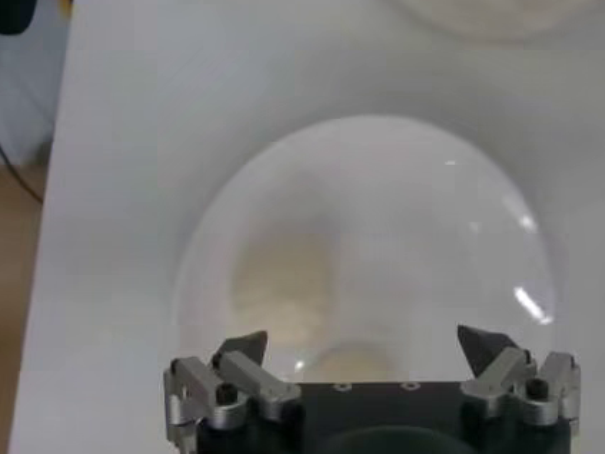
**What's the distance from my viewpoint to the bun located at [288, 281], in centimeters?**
Approx. 38 cm

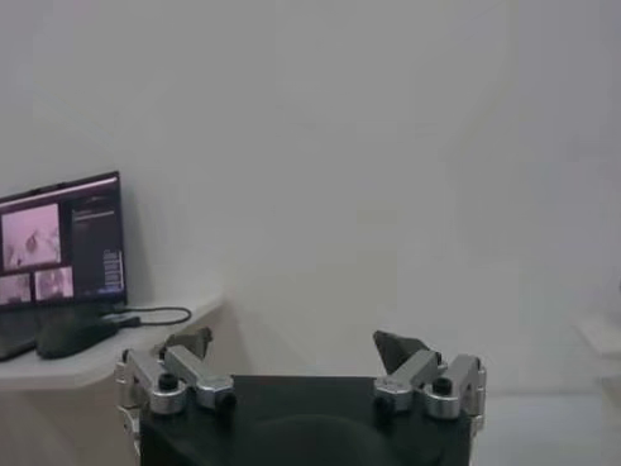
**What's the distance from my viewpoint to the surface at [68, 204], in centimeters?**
Approx. 81 cm

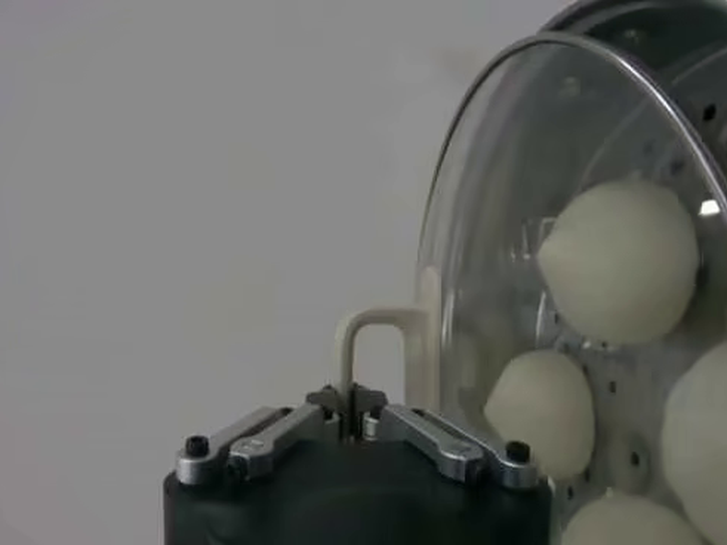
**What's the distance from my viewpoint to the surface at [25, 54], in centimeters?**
Approx. 50 cm

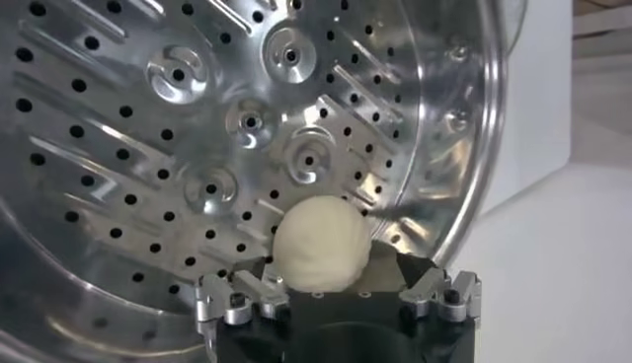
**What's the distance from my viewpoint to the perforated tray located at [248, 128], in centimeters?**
Approx. 22 cm

